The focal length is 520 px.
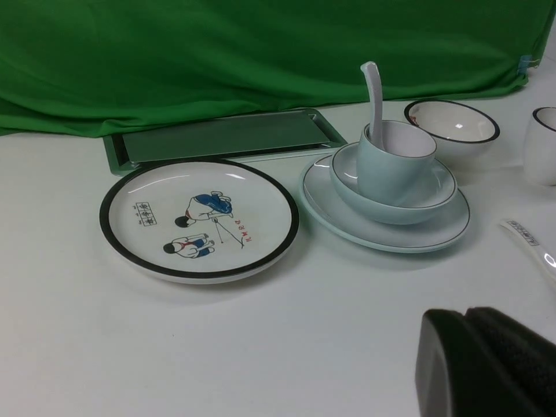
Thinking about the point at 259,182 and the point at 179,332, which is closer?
the point at 179,332

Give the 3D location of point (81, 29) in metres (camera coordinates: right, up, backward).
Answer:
(-0.225, 0.205, -0.599)

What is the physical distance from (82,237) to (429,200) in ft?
1.151

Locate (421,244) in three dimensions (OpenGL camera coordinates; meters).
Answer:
(0.143, -0.036, -0.525)

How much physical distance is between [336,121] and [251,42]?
0.534ft

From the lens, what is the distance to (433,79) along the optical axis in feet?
2.754

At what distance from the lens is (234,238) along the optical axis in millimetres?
505

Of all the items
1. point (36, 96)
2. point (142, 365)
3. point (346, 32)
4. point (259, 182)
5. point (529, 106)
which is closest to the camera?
point (142, 365)

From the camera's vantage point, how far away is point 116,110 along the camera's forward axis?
2.155 ft

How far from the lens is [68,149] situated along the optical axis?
0.614 meters

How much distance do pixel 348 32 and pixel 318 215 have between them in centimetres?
33.2

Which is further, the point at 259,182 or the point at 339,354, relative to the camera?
the point at 259,182

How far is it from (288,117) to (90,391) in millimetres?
474

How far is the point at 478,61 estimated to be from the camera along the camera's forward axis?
0.853 m

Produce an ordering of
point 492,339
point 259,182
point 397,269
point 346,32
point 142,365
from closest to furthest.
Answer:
point 492,339
point 142,365
point 397,269
point 259,182
point 346,32

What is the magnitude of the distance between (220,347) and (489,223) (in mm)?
344

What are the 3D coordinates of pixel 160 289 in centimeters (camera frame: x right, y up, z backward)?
(-10.2, -7.1, -45.0)

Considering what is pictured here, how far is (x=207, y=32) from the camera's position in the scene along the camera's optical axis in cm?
65.6

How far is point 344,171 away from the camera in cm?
56.9

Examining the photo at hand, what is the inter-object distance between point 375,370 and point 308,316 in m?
0.070

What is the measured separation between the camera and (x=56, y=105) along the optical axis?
0.631m

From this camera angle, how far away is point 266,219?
0.531 metres

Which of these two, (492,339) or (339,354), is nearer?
(492,339)
